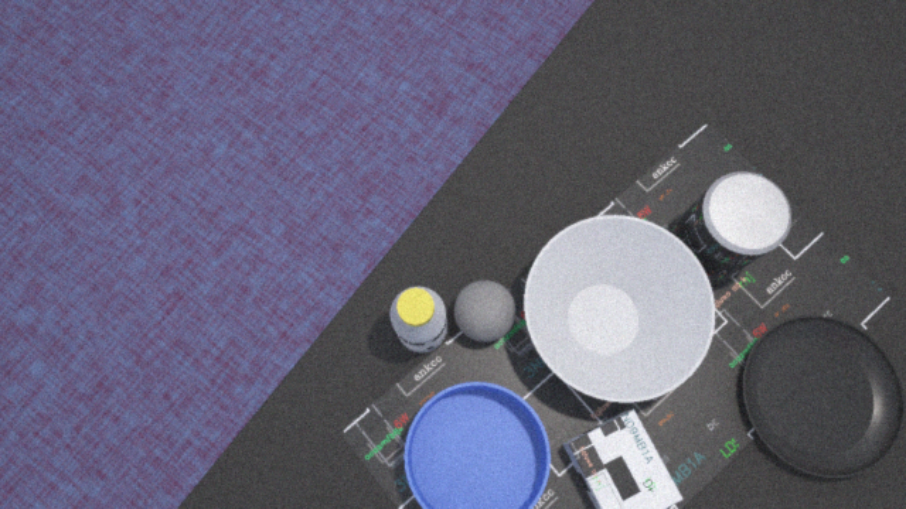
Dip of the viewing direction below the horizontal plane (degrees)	75
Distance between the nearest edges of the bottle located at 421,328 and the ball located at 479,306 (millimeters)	8
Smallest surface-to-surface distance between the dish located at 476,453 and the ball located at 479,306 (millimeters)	38
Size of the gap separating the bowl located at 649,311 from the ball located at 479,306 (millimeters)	21
